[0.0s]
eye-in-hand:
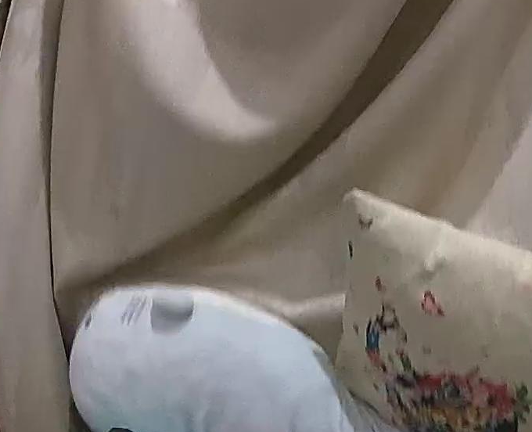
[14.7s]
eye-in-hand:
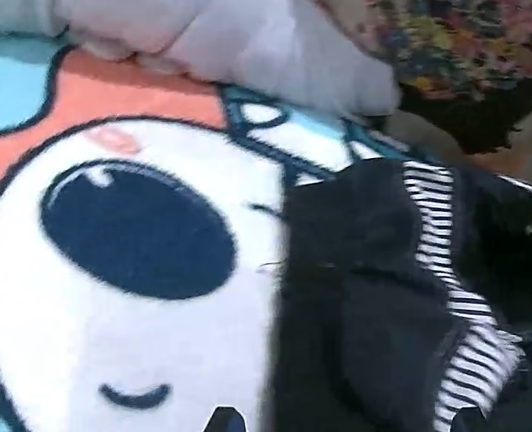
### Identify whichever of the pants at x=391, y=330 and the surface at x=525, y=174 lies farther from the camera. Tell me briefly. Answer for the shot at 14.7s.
The surface at x=525, y=174 is farther.

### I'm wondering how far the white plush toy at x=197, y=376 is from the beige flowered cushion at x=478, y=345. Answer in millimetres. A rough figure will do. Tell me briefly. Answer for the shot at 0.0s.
I'd say 295 millimeters.

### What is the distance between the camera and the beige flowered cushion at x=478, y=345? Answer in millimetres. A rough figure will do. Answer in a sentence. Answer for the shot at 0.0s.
The camera is 400 millimeters from the beige flowered cushion at x=478, y=345.

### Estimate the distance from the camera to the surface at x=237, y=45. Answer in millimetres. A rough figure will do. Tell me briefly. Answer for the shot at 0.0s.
Roughly 541 millimeters from the viewpoint.

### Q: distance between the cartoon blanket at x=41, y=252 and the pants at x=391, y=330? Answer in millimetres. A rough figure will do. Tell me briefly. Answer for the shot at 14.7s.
The distance is about 156 millimeters.

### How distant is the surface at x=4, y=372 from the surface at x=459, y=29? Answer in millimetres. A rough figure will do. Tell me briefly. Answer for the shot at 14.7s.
That's roughly 313 millimeters.

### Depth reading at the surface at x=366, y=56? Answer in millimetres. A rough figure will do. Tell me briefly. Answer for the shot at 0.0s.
Maybe 511 millimeters.

